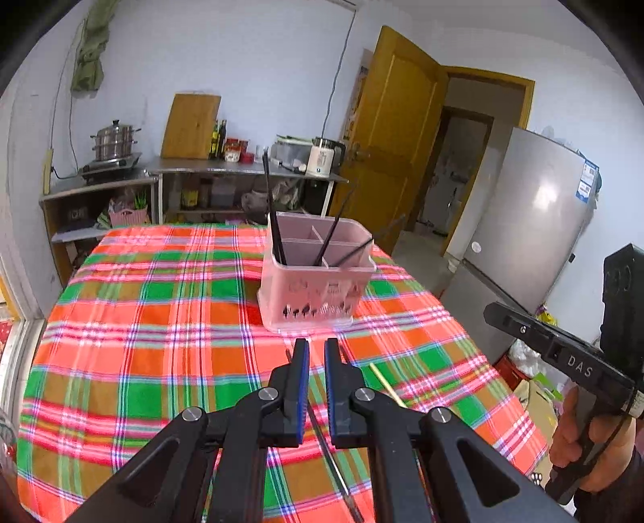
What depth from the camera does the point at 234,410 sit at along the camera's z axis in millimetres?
70

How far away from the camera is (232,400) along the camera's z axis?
241mm

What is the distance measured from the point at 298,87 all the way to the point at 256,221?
1032mm

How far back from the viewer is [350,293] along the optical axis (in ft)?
1.174

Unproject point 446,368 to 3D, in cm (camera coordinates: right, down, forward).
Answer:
(21.0, 14.2, 35.0)

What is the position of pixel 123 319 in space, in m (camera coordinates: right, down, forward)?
(-0.281, 0.055, 0.270)

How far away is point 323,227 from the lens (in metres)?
0.380

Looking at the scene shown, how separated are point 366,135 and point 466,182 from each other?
2902mm

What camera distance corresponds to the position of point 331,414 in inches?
2.88

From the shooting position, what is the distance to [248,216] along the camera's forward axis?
4.866ft

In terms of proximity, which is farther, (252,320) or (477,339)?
(477,339)

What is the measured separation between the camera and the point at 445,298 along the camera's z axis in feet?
4.049

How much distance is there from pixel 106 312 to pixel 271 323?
0.261 meters

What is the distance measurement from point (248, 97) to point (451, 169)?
3.336 m

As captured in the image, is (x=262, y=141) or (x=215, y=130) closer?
(x=215, y=130)

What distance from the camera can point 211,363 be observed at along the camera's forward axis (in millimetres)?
271

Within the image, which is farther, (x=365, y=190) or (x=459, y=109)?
(x=459, y=109)

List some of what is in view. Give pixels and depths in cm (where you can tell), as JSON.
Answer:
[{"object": "wooden door", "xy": [394, 132], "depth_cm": 152.2}, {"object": "grey fridge", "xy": [535, 217]}, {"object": "plaid tablecloth", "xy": [160, 321], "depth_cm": 29.3}, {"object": "pink utensil holder", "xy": [315, 277], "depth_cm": 31.4}, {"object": "metal counter", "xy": [241, 168], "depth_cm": 119.6}, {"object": "steamer pot", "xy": [114, 138]}]
